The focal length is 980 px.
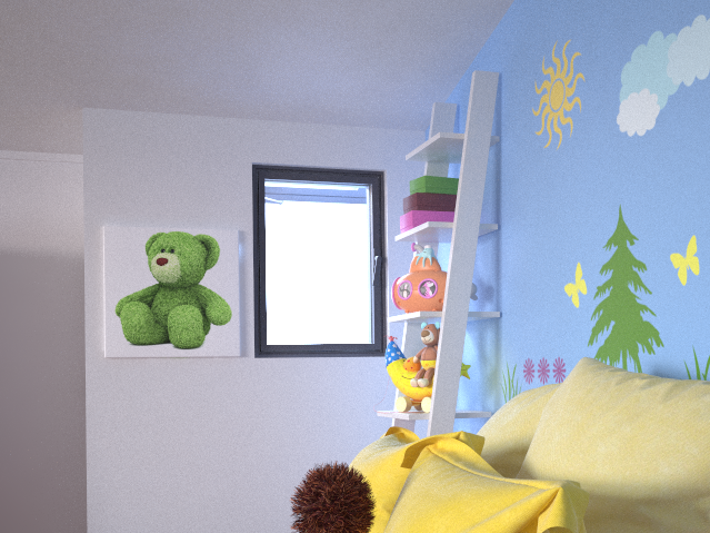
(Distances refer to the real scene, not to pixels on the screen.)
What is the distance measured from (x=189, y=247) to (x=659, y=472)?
7.22 feet

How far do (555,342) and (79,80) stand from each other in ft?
5.70

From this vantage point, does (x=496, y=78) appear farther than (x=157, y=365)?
No

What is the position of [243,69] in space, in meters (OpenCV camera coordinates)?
(-0.35, -0.62, 3.26)

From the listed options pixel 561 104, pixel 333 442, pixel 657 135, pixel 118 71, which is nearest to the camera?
pixel 657 135

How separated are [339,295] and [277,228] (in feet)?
1.08

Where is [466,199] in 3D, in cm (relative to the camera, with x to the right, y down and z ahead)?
(34, -20, 297)

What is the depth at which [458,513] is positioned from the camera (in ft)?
5.03

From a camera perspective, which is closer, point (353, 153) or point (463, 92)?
point (463, 92)

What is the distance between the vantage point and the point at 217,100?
344 centimetres

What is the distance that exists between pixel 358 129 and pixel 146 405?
1.25 metres

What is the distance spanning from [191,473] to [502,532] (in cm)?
214

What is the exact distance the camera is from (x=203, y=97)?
341 cm

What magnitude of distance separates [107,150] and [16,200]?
49 cm

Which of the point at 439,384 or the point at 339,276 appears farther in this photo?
the point at 339,276

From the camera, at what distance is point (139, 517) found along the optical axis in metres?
3.33

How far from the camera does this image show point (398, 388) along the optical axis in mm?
3094

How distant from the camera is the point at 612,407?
1.74m

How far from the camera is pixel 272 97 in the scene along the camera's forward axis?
3.44 metres

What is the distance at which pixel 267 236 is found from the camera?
3610 mm

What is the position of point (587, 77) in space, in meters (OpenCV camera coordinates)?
(0.59, -0.48, 2.51)

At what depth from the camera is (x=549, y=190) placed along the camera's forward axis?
2702 mm

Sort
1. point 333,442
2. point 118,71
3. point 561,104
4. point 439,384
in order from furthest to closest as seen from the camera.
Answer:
point 333,442
point 118,71
point 439,384
point 561,104
